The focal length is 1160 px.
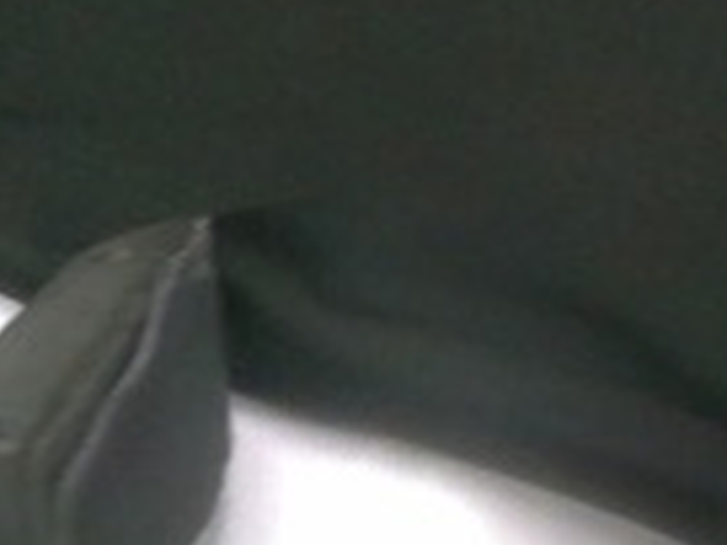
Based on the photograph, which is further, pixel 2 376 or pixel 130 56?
pixel 130 56

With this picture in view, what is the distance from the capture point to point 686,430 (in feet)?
0.315

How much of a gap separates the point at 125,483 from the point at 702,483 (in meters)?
0.047

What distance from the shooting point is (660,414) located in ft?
0.317

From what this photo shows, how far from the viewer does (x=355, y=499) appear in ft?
0.315

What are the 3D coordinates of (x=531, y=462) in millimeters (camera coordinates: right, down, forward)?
(14, 16, 96)

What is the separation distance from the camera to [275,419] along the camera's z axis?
0.098 metres

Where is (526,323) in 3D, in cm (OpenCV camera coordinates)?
(1.4, 0.4, 10.0)

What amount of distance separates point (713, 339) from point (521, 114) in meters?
0.029

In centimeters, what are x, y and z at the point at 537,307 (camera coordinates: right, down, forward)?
(1.5, 0.3, 10.1)

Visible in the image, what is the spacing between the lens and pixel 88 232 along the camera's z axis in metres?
0.104

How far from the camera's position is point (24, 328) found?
78 mm

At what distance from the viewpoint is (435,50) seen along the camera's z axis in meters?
0.116

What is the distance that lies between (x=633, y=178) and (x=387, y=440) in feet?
0.111

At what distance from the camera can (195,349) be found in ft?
0.277

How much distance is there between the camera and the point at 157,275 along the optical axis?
0.083 meters

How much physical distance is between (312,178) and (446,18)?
0.025 metres

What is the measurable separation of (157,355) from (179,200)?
0.030 metres
